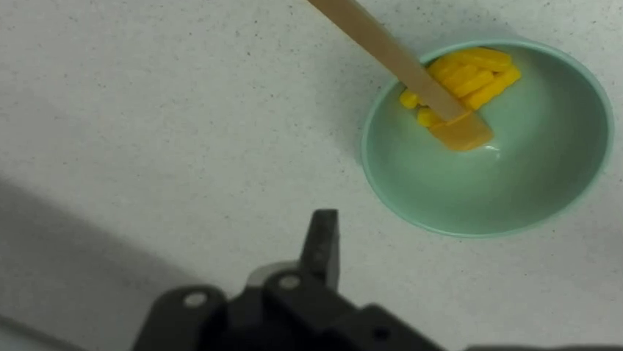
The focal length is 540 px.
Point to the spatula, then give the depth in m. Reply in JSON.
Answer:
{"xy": [353, 23], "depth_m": 0.261}

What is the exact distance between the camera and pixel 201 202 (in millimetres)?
555

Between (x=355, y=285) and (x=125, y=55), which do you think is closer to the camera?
(x=125, y=55)

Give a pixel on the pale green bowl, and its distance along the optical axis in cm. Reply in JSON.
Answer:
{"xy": [536, 185], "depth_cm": 42.0}

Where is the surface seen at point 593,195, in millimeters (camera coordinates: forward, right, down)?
(477, 263, 19)

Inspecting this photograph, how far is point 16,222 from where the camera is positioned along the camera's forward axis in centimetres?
59.8

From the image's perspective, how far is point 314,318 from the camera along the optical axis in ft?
0.34

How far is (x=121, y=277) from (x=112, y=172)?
0.15 metres

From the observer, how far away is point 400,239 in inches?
21.69

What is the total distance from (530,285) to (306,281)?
0.52m

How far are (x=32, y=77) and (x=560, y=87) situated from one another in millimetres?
428

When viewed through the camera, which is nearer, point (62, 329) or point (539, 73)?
point (539, 73)

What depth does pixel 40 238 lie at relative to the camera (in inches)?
23.74

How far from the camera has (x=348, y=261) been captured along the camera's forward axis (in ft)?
1.92

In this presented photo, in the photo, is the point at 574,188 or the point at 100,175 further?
the point at 100,175

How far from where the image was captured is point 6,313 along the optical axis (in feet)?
1.79

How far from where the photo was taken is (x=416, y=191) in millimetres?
438

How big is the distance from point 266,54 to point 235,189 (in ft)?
0.51

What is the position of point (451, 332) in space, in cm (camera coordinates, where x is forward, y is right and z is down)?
(64.3, 16.9, 19.0)
